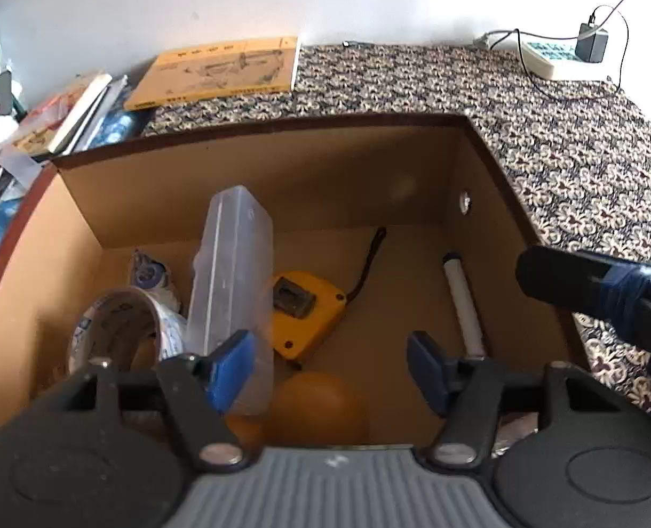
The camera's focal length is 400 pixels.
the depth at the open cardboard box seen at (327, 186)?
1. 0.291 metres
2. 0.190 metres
1. 0.291 metres

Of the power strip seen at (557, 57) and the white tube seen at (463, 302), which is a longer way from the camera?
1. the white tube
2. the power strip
2. the power strip

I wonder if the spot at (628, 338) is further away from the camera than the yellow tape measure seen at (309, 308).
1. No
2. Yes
1. No

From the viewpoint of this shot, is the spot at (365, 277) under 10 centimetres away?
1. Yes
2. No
2. No

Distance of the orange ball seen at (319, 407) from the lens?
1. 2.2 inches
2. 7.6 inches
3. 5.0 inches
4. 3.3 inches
2. 7.6 inches

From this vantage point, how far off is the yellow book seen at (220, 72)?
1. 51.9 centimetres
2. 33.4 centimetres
1. 51.9 centimetres

